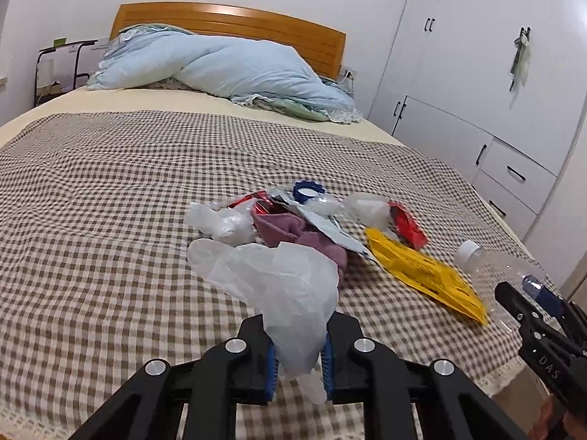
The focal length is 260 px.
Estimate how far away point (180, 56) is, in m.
1.008
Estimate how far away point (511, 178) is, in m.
0.936
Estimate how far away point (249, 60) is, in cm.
97.4
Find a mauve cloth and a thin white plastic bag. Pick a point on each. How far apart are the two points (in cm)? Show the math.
Mauve cloth: at (276, 227), depth ≈ 25.0 cm
Thin white plastic bag: at (288, 281), depth ≈ 9.0 cm
Gap in the image plane ≈ 2.7 cm
Depth gap = 25.0 − 9.0 = 16.0 cm
Straight-line distance = √(gap in the image plane² + depth gap²) = √(2.7² + 16.0²) = 16.2 cm
